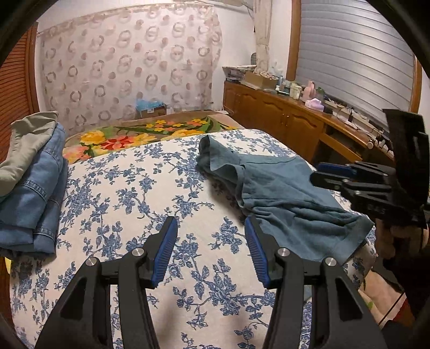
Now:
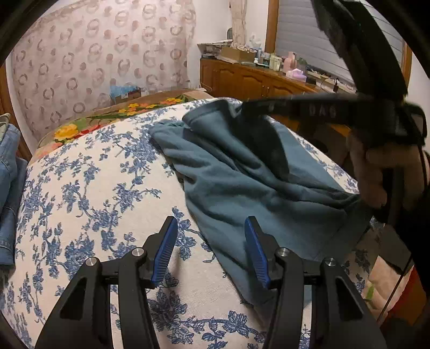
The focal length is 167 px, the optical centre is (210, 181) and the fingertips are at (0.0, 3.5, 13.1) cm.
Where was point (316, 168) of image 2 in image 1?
[325, 194]
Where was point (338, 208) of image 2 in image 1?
[341, 225]
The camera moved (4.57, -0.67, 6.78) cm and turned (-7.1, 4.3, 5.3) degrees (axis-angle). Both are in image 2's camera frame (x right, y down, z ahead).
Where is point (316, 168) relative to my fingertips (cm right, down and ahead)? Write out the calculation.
Match in image 1: (325, 194)
Lens distortion: too large to triangulate
Depth by eye ≈ 21.6 cm
Right of the camera ≈ 15.9 cm
Down from the camera ≈ -2.0 cm
Offset = (right, down, depth) - fingertips = (15.9, -2.0, 21.6) - (0.0, 3.5, 13.1) = (15.9, -5.5, 8.5) cm
Would closing now pinch that exact spot? no
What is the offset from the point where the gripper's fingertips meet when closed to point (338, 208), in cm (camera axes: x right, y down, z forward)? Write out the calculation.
Match in image 1: (341, 225)
Lens distortion: too large to triangulate
Depth by eye ≈ 15.8 cm
Right of the camera ≈ 15.6 cm
Down from the camera ≈ 3.3 cm
Offset = (right, down, depth) - fingertips = (15.6, 3.3, 15.8) - (0.0, 3.5, 13.1) = (15.6, -0.2, 2.7) cm
Would closing now pinch that exact spot? no
